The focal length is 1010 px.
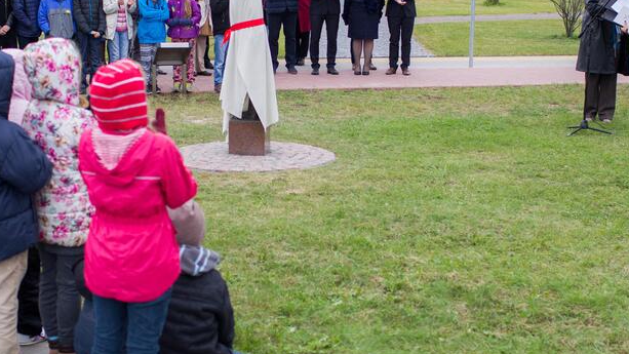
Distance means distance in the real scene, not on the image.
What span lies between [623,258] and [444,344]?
2.13 metres

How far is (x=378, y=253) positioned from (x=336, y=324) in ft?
4.49

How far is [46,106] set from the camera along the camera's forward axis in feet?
15.7

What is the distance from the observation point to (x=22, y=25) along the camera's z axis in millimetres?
13609

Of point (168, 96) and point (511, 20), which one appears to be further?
point (511, 20)

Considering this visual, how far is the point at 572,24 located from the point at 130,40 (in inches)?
490

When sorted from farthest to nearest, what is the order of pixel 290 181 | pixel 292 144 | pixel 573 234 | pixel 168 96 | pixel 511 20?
pixel 511 20, pixel 168 96, pixel 292 144, pixel 290 181, pixel 573 234

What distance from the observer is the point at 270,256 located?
6.92m

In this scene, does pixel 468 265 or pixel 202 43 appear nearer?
pixel 468 265

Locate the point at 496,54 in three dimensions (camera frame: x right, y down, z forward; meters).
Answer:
(3.66, -2.46, 20.45)

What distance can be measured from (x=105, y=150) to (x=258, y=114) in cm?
603

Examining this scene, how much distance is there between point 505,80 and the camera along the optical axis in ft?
53.5

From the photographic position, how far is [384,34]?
24152 mm

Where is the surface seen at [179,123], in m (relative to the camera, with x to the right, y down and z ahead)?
(-1.67, -0.66, 12.40)

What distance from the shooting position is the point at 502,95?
1474 centimetres

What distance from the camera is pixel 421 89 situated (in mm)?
15230

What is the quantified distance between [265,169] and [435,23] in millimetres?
17479

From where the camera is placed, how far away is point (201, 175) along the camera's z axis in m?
9.47

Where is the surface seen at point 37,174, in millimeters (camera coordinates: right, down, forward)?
(-1271, -9, 4603)

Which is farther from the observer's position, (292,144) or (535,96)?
(535,96)

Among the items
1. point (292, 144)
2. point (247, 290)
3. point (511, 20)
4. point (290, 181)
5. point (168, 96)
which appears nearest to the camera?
point (247, 290)

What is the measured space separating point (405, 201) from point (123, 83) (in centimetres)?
474

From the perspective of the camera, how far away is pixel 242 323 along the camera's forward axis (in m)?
5.66
